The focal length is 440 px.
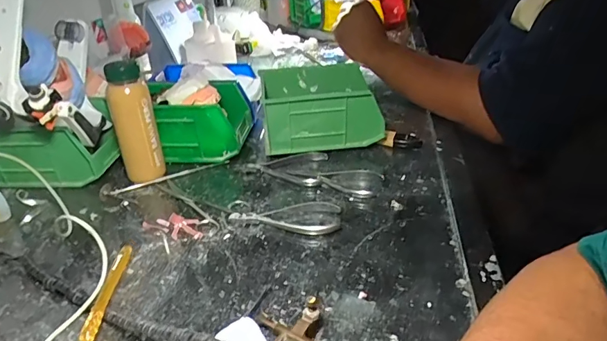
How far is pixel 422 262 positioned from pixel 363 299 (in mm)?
78

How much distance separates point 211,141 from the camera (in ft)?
2.00

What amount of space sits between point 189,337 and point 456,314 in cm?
21.8

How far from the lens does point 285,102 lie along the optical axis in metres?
0.57

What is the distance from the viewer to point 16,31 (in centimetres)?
48.8

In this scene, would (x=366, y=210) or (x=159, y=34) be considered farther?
(x=159, y=34)

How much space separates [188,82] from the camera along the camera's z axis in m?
0.59

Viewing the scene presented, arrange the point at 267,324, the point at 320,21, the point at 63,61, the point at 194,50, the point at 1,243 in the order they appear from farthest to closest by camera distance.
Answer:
the point at 320,21, the point at 194,50, the point at 63,61, the point at 1,243, the point at 267,324

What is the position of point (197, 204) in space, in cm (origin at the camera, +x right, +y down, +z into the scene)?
(-12.7, 4.1, 52.7)

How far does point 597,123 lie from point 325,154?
51.7cm

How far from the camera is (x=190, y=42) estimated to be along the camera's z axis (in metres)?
0.90

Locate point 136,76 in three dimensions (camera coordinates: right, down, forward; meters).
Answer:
(-0.202, -0.114, 0.532)

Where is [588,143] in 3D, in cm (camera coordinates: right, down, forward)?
(51.9, -5.0, 79.9)

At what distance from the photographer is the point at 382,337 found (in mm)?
352

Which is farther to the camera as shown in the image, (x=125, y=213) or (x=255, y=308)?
(x=125, y=213)

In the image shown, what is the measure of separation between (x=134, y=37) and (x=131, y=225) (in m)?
0.42

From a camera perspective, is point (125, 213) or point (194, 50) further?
point (194, 50)

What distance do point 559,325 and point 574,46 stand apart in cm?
57.9

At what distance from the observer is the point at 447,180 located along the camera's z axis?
1.804 feet

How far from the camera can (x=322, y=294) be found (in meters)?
0.40

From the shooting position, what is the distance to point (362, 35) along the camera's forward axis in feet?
2.63

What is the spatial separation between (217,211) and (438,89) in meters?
0.43

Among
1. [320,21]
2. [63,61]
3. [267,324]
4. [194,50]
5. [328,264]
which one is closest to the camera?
[267,324]
